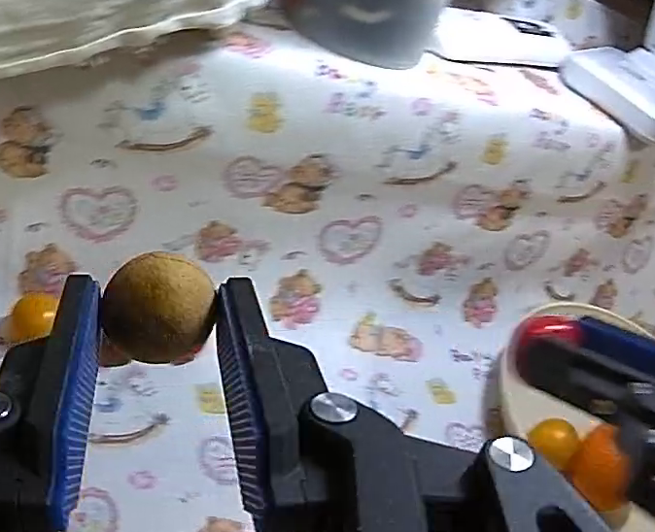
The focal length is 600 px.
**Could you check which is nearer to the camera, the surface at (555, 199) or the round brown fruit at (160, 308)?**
round brown fruit at (160, 308)

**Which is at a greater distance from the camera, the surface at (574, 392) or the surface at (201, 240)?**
surface at (201, 240)

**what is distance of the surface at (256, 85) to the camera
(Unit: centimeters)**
24.6

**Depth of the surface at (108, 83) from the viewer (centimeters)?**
22.2

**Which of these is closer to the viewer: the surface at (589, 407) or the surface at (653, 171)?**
surface at (589, 407)

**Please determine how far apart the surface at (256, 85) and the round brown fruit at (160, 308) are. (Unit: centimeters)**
15.7

